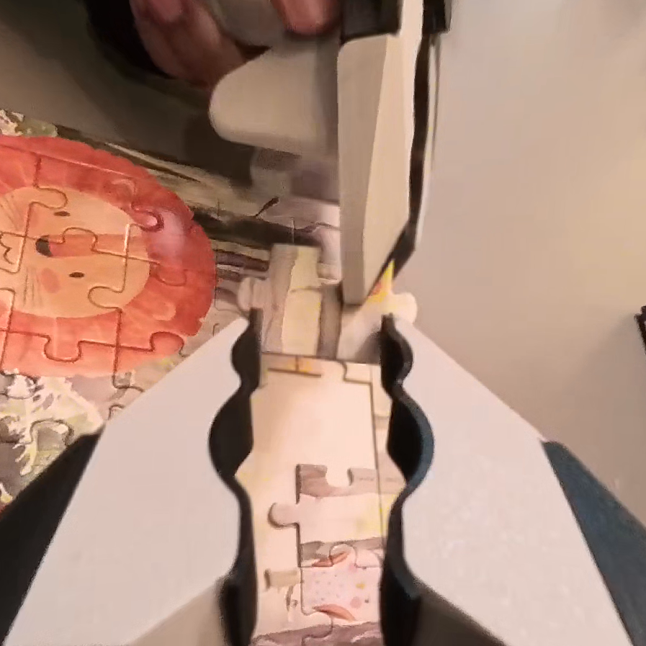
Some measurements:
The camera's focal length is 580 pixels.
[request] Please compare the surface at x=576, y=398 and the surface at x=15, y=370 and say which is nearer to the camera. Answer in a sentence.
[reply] Comparing how far the surface at x=576, y=398 and the surface at x=15, y=370 are from the camera, the nearer is the surface at x=15, y=370.
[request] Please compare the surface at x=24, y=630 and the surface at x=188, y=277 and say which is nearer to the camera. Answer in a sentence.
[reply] Comparing how far the surface at x=24, y=630 and the surface at x=188, y=277 are from the camera, the nearer is the surface at x=24, y=630.
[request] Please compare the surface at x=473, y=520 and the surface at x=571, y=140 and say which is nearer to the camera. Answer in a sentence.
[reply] Comparing how far the surface at x=473, y=520 and the surface at x=571, y=140 are from the camera, the nearer is the surface at x=473, y=520.
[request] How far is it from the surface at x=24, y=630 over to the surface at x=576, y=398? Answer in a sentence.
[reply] Measured point to point, the surface at x=24, y=630 and the surface at x=576, y=398 are 25.7 centimetres apart.
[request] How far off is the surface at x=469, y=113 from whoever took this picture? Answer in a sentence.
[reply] The surface at x=469, y=113 lies at roughly 33.1 centimetres from the camera.
